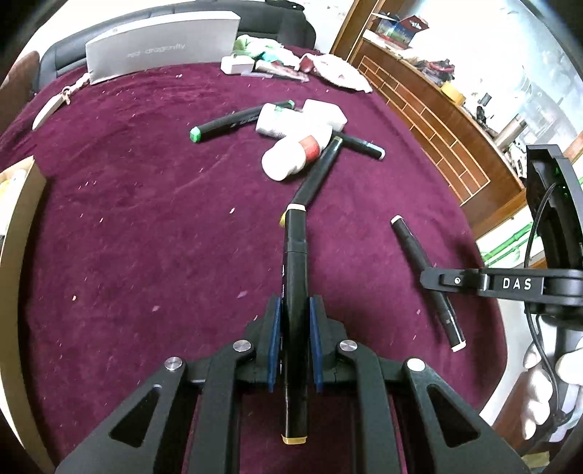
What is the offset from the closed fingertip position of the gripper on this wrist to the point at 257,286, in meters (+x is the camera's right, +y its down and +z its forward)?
(-0.024, -0.007, 0.022)

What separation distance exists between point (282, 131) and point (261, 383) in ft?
0.708

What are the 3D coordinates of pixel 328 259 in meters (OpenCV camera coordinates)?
(0.030, 0.010, 0.179)

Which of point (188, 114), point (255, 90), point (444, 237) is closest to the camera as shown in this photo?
point (188, 114)

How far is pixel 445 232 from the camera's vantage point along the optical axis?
0.814 feet

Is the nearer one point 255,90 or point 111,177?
point 111,177

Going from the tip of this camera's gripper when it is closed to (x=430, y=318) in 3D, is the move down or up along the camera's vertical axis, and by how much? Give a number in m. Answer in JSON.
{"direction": "down", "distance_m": 0.037}

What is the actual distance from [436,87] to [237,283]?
1.001 metres

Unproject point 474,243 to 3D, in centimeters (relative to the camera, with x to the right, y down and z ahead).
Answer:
(28.6, -0.4, 26.5)

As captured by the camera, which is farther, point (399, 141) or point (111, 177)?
point (399, 141)

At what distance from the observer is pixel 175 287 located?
0.443 feet

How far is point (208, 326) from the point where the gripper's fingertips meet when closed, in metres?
0.057

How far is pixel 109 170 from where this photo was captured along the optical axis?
0.153m

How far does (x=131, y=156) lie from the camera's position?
166 mm

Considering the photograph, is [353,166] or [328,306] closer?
[328,306]

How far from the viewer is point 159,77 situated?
237mm

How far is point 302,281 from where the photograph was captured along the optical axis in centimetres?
12.4

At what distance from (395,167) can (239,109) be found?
0.222 meters

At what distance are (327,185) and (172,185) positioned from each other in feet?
0.481

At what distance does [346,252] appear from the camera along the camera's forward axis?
0.187m

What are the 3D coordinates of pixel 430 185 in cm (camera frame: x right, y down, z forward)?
(21.2, -9.4, 28.6)

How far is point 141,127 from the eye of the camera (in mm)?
185

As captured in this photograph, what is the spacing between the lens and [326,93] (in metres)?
0.328

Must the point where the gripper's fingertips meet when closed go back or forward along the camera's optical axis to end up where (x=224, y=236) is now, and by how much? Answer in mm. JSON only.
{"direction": "forward", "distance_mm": 31}

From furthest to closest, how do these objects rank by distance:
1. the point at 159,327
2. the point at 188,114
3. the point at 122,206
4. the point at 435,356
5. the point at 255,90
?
the point at 255,90 > the point at 188,114 > the point at 435,356 > the point at 122,206 > the point at 159,327

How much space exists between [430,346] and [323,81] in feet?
1.543

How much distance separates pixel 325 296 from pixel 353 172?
0.495 ft
